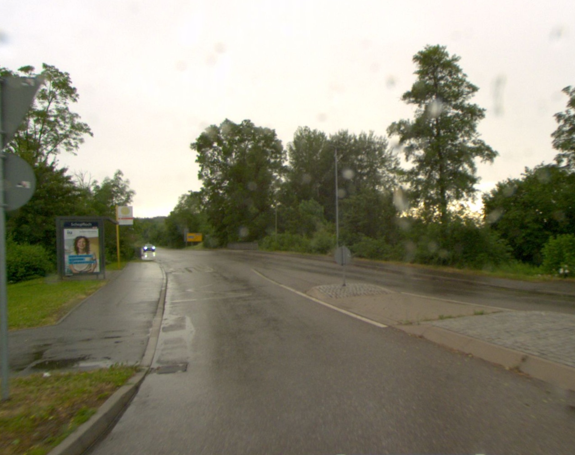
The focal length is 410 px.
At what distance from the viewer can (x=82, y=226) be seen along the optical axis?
56.7ft

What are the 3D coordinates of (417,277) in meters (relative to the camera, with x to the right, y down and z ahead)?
(5.92, 2.24, 17.76)

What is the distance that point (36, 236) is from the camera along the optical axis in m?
23.4

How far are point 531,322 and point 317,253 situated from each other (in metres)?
27.1

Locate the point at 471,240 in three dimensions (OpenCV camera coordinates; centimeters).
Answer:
(837, 57, 1759)

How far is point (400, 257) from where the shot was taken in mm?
23585

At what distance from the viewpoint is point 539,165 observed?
2138 cm

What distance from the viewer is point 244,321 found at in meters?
9.56

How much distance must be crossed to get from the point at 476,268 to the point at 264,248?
34230 mm

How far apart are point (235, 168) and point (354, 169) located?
17044 millimetres

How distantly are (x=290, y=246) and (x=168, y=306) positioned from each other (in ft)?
99.5

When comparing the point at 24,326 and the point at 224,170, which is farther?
the point at 224,170

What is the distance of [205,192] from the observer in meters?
69.4

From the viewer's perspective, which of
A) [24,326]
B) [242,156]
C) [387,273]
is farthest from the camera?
[242,156]

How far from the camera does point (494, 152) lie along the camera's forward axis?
21.8 metres

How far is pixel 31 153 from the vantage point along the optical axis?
24.4 meters

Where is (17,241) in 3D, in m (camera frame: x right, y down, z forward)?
(-13.62, 0.80, 23.35)

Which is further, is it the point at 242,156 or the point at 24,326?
the point at 242,156

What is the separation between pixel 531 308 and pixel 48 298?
1370 cm

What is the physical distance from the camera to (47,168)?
24682mm

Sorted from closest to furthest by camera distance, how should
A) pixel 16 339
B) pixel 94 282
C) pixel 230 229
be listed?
pixel 16 339 < pixel 94 282 < pixel 230 229

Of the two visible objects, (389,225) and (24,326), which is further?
(389,225)

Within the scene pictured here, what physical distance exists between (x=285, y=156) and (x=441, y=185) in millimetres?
50131
